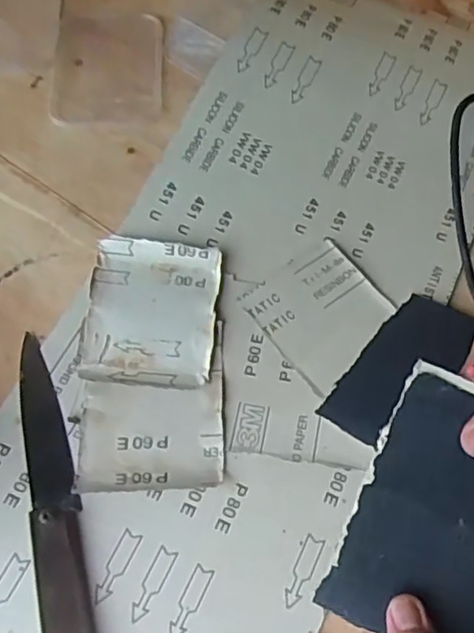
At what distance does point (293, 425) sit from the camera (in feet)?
1.693

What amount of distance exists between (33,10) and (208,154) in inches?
12.54

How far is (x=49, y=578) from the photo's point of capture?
0.447 metres

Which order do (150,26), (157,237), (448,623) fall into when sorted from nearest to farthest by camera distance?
1. (448,623)
2. (157,237)
3. (150,26)

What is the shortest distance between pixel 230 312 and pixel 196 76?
312mm

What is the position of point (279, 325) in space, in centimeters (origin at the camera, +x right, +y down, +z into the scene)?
(3.8, 0.9, 55.9)

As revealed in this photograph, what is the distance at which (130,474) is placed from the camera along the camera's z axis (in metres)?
0.491

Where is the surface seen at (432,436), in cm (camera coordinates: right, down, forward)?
(11.5, 7.1, 36.4)

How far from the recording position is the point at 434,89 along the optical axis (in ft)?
2.204

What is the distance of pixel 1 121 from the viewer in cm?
69.5

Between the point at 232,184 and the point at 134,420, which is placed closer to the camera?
the point at 134,420

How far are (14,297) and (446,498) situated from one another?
41.6 cm

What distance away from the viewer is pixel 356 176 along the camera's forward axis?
0.644m

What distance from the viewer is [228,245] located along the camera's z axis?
60.4 centimetres

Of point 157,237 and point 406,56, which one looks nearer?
point 157,237

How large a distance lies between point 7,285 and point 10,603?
0.906 ft

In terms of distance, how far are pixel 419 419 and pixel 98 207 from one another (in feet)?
1.295

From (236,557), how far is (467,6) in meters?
0.701

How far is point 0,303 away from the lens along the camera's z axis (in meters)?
0.584

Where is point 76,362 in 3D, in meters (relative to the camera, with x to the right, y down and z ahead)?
(-0.136, 0.039, 0.541)

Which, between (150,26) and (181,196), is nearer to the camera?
(181,196)

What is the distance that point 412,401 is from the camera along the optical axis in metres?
0.371

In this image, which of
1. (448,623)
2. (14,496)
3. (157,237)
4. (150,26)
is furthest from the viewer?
(150,26)
